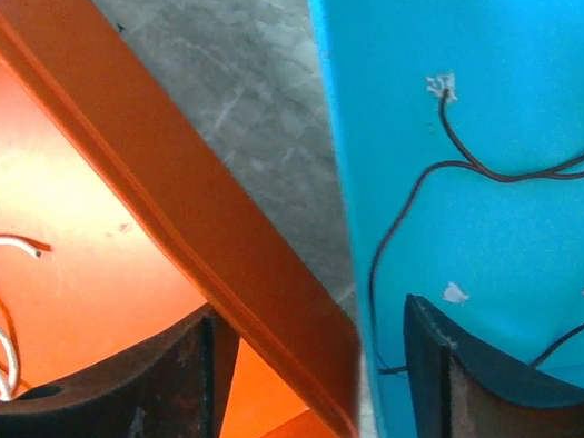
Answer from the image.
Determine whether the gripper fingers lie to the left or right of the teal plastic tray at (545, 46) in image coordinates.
left
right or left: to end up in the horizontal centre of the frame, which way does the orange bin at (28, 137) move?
right
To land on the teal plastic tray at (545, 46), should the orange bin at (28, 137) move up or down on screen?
up
